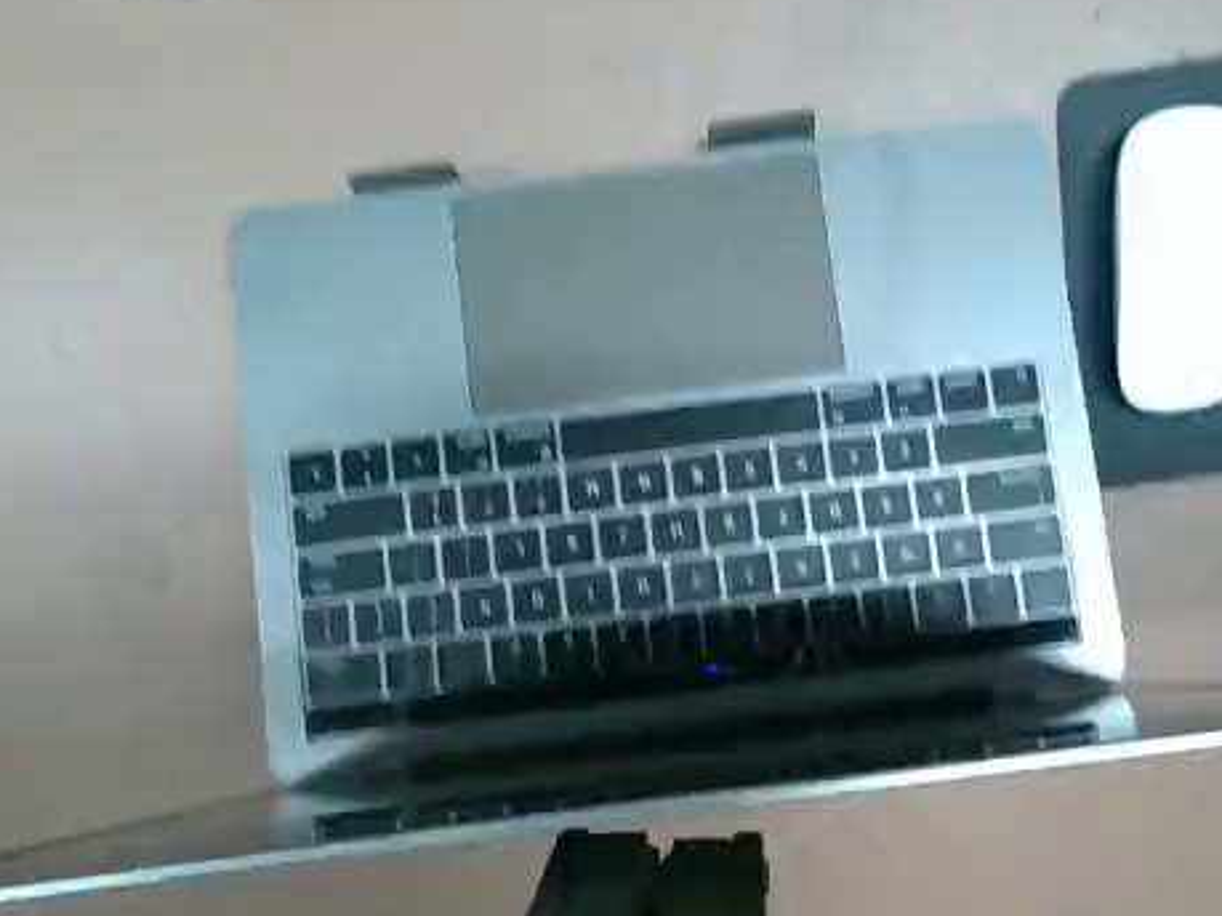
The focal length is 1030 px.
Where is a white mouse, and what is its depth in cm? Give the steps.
Pixel: (1191, 209)
Edge pixels: (1194, 107), (1194, 408)
Size in pixels = 408 - 107 = 301 px
Physical size: about 11.2 cm
Depth = focal length * physical size / size in pixels = 1030 * 11.2 / 301 = 38.3 cm
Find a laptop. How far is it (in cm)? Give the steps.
Pixel: (701, 443)
Edge pixels: (247, 505), (1078, 389)
Size in pixels = sqrt((1078 - 247)^2 + (505 - 389)^2) = 839 px
Physical size: about 30.1 cm
Depth = focal length * physical size / size in pixels = 1030 * 30.1 / 839 = 37.0 cm
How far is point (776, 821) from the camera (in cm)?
47.4
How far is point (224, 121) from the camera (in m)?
0.391
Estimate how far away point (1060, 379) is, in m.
0.368
